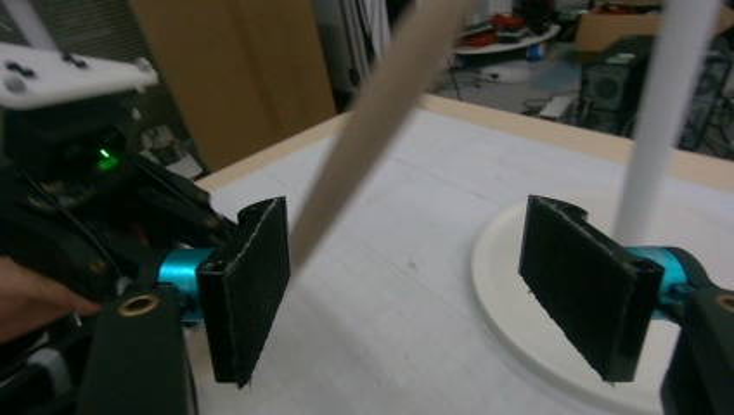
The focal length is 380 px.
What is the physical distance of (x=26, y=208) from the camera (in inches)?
6.31

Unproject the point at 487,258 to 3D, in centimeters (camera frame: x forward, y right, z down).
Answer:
(30.0, 9.6, 4.1)

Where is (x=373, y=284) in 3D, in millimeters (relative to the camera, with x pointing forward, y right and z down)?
(317, 5, 65)

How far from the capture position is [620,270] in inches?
2.68

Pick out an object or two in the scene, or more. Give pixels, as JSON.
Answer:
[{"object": "handle", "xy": [373, 130]}]

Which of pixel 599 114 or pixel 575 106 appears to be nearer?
pixel 599 114

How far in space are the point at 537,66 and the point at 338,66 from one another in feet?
4.420

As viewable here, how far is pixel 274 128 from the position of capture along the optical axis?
1.970 m

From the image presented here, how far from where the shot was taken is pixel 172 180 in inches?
8.02

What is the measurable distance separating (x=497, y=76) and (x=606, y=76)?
1152mm

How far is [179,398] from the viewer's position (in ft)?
0.151

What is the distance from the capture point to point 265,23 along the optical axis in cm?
172.8

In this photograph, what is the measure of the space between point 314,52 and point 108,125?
73.82 inches

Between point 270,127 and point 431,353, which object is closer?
point 431,353

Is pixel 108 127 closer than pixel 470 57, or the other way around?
pixel 108 127

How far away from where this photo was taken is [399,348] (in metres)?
0.263

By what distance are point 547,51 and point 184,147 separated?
2.593m

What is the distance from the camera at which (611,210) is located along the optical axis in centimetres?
31.8
